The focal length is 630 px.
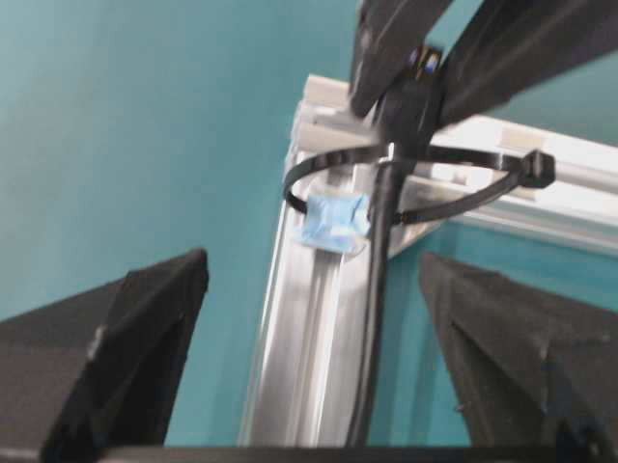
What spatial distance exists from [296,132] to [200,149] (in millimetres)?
36

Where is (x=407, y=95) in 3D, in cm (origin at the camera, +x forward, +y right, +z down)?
(14.0, 2.3, -3.3)

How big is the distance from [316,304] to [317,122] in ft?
0.190

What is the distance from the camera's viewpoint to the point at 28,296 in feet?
0.625

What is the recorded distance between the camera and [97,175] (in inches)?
8.05

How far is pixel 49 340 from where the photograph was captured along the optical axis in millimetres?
83

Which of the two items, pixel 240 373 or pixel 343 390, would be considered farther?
pixel 240 373

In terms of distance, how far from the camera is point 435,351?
0.688 feet

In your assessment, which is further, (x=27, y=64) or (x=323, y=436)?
(x=27, y=64)

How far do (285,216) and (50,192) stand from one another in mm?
77

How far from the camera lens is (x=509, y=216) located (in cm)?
20.8

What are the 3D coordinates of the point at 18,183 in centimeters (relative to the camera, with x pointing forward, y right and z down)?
(19.9, -9.1, -1.8)

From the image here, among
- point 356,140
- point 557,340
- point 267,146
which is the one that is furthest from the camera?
point 267,146

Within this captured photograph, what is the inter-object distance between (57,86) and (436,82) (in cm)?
13.3

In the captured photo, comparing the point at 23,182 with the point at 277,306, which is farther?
the point at 23,182

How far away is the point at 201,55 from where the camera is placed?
223mm

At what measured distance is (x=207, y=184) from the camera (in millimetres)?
210

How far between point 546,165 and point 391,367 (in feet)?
0.303

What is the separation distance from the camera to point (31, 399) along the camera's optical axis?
0.231ft

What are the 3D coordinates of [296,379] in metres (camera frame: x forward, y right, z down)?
(0.174, -0.002, 0.039)

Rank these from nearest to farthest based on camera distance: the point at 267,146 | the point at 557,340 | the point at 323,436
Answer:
the point at 557,340 → the point at 323,436 → the point at 267,146

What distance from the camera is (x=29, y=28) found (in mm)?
214

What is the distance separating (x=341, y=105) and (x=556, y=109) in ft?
0.323
